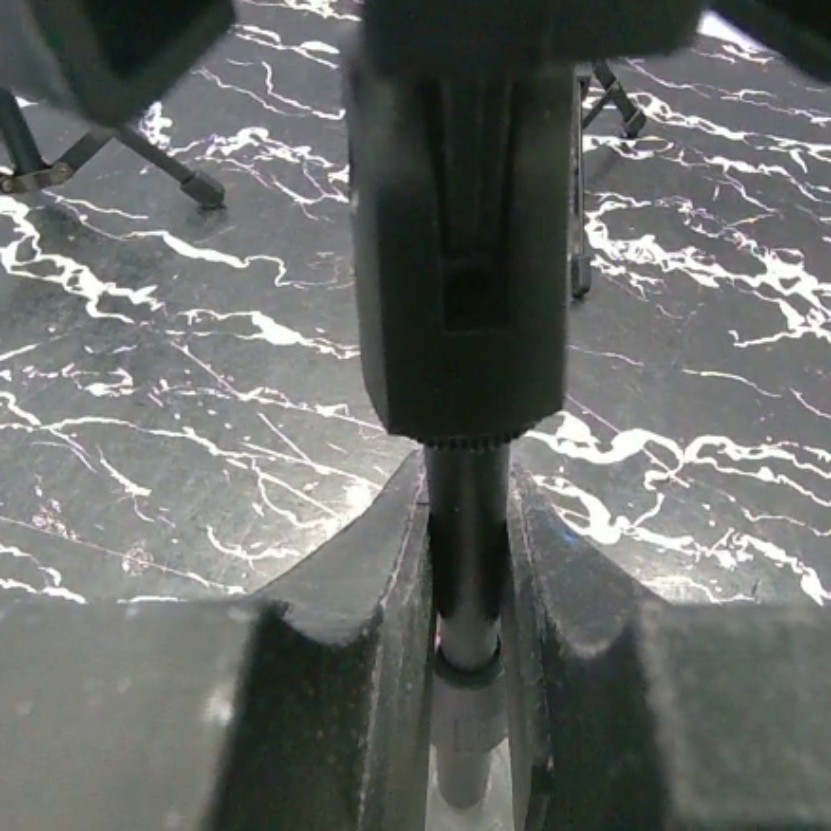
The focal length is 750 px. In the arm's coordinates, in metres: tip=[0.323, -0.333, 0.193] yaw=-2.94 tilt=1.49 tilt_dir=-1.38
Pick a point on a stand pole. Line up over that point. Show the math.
Stand pole: pixel (465, 490)
Going straight down, the gripper lands at: (411, 685)
Error right in the picture ≈ -0.006 m, after correcting for the viewing angle (in raw pixels, the point is right of the landing spot)
Error up in the picture ≈ -0.025 m, after correcting for the viewing angle (in raw pixels, the point is above the landing spot)
Picture right, in the arm's axes = (cos(yaw), sin(yaw)) = (cos(-2.94), sin(-2.94)) = (-0.980, -0.200)
Picture up, in the arm's axes = (-sin(yaw), cos(yaw)) = (0.200, -0.980)
Move = error right * picture right + error up * picture up = -0.006 * (-0.980, -0.200) + (-0.025) * (0.200, -0.980) = (0.001, 0.026) m
Goal = tip + move = (0.323, -0.333) + (0.001, 0.026) = (0.324, -0.307) m
Length of the move = sqrt(0.001^2 + 0.026^2) = 0.026 m
Lined up already (within 0.02 m)? 0.026 >= 0.02, so no
